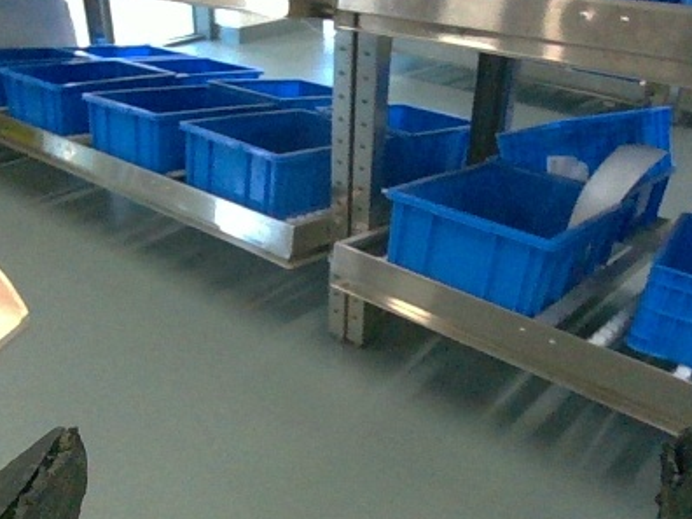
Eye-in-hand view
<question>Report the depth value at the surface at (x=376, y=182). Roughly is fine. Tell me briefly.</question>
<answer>Estimated at 1.6m.</answer>
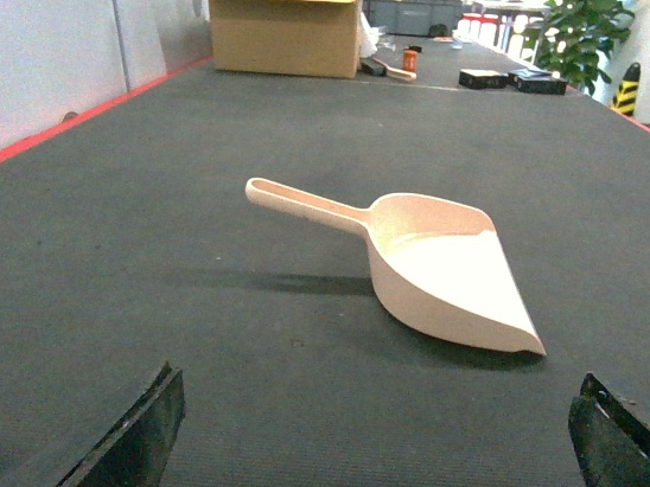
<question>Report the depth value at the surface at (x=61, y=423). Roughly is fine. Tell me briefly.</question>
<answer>Estimated at 0.3m.</answer>
